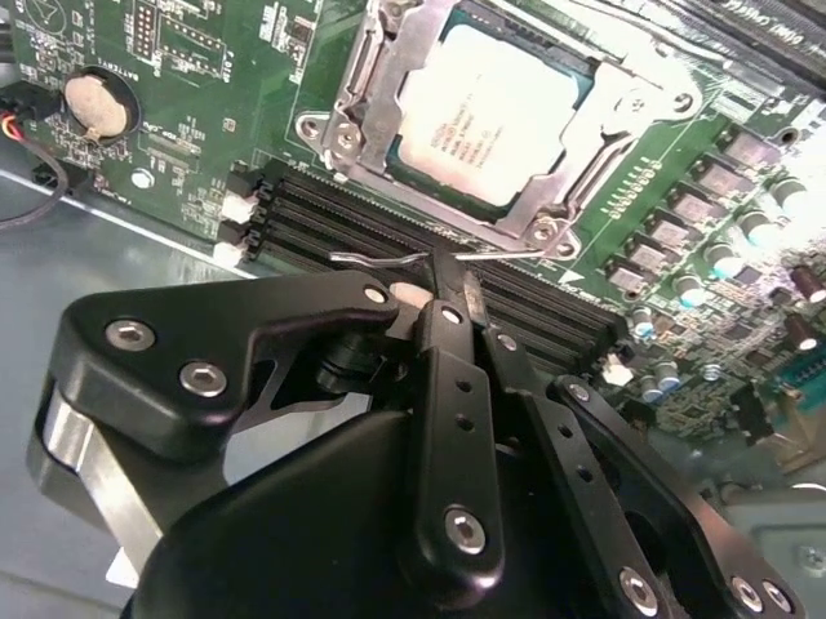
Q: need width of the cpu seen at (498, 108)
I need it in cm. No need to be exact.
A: 5 cm
